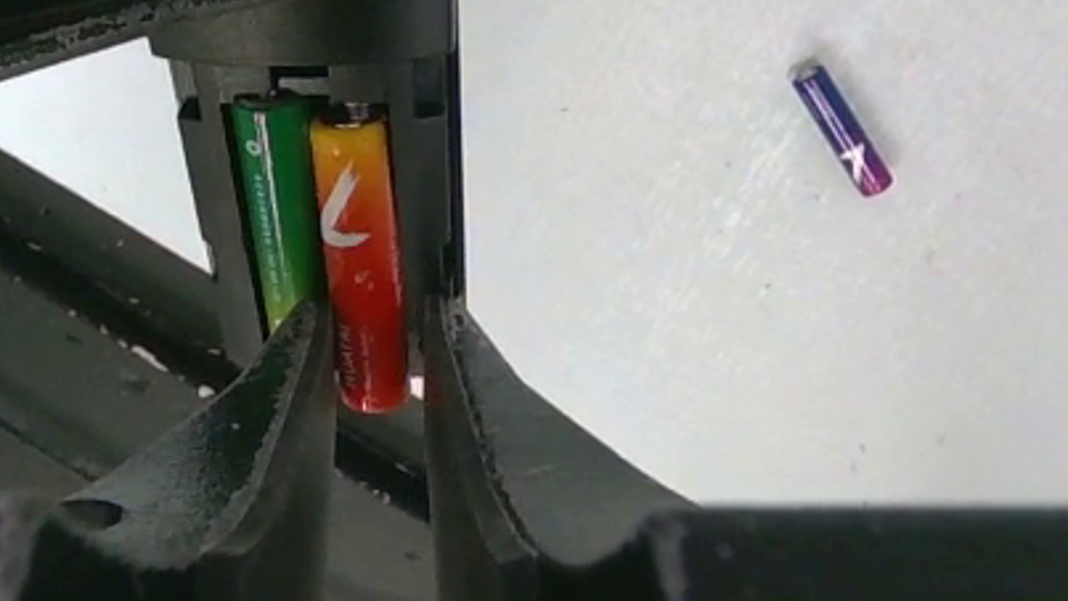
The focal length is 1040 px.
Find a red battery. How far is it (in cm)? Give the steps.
Location: (351, 141)
Edge pixels: (324, 264), (398, 255)
Span in the image = √((398 - 324)² + (264 - 255)²) = 75 px
Physical span ≈ 1.0 cm
Distance from the camera = focal length × physical span / span in the image = 1040 × 1.0 / 75 = 13.9 cm
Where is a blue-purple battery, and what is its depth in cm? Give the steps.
Location: (820, 99)
Edge pixels: (802, 68), (880, 191)
Span in the image = √((880 - 802)² + (191 - 68)²) = 146 px
Physical span ≈ 4.5 cm
Distance from the camera = focal length × physical span / span in the image = 1040 × 4.5 / 146 = 32.1 cm
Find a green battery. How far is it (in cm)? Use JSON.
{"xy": [274, 125], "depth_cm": 13.3}
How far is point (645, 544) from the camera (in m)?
0.035
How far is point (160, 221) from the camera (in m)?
0.377
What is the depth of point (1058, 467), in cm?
33.5
